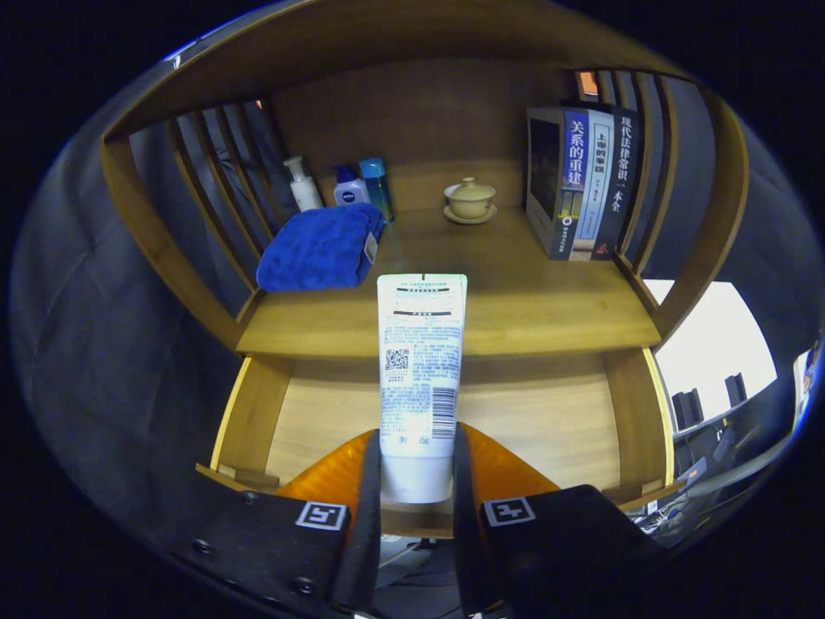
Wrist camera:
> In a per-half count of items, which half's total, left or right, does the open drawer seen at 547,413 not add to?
Left
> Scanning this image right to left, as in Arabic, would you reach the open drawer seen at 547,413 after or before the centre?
Before
